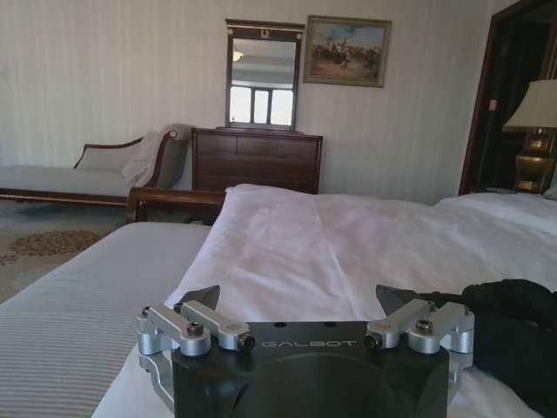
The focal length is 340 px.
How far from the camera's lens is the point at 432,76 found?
338.8 centimetres

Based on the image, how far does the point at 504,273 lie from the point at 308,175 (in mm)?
2413

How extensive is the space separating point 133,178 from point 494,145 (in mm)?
3422

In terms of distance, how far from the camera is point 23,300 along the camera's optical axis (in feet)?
2.741

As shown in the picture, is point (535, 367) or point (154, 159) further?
point (154, 159)

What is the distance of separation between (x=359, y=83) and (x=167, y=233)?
8.887 feet

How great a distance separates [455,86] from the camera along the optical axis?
11.190 ft

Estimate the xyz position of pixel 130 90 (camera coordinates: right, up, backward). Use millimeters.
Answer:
(-1468, 1219, -3362)

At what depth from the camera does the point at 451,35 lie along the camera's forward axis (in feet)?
10.844

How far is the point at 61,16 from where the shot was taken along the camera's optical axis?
320.2 cm

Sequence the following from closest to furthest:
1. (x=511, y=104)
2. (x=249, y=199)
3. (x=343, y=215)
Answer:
1. (x=343, y=215)
2. (x=249, y=199)
3. (x=511, y=104)

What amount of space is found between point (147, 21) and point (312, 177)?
215.6 centimetres

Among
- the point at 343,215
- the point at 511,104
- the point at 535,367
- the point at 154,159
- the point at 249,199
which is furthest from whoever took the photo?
the point at 511,104

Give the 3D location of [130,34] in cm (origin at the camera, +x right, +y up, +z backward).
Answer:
(-142.9, 171.2, -324.7)

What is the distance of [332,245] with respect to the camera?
0.834 metres

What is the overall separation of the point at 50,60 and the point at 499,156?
4.480m

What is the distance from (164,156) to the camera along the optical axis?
2.803 metres

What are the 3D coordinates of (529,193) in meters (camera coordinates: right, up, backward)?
(1.682, 0.135, -2.294)

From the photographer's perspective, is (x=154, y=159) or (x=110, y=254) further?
(x=154, y=159)

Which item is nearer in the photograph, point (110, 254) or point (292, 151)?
point (110, 254)

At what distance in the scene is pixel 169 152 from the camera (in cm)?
287.9

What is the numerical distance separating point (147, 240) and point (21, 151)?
3121 millimetres

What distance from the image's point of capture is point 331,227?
3.245ft
